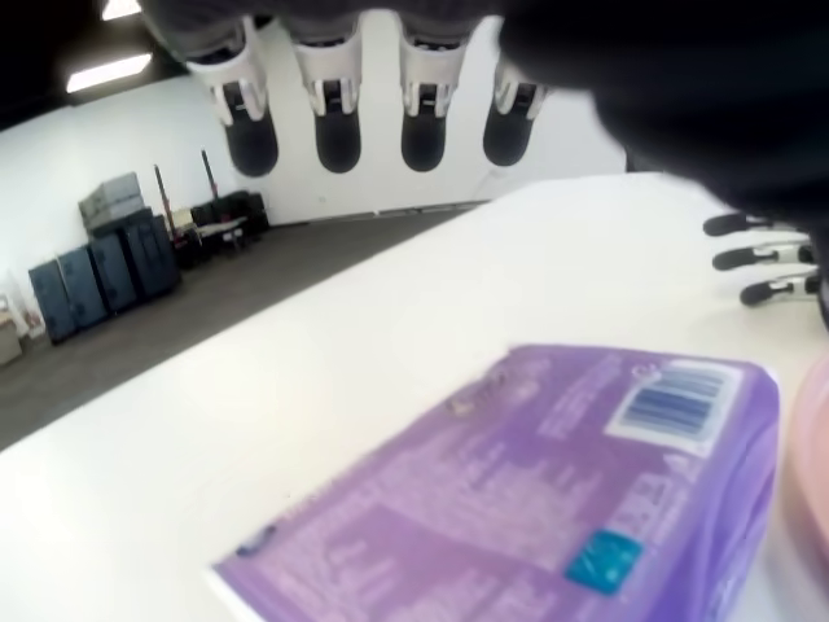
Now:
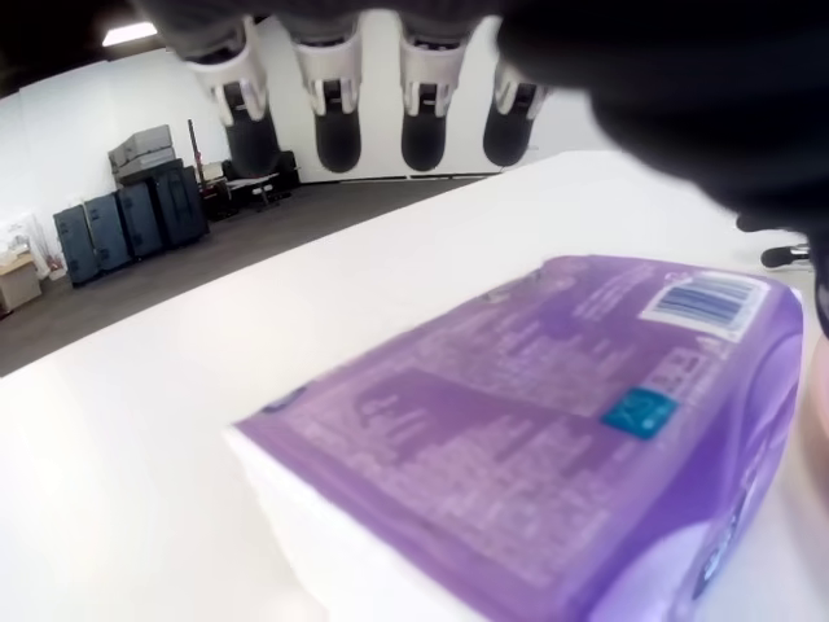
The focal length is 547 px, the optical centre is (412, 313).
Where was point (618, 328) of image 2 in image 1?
[583, 449]
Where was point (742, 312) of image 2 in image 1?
[713, 415]
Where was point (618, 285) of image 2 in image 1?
[583, 391]
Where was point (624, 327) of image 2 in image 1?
[590, 447]
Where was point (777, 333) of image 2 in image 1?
[751, 431]
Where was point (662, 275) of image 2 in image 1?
[629, 370]
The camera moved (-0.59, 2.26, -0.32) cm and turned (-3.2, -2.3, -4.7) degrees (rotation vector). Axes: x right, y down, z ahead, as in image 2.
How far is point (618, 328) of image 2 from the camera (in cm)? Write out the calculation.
Same point in image 1: (583, 449)
Lens distortion: too large to triangulate
Estimated depth: about 11.0 cm
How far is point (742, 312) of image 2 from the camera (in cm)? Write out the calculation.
Same point in image 1: (713, 415)
Lens distortion: too large to triangulate
Estimated depth: about 10.3 cm
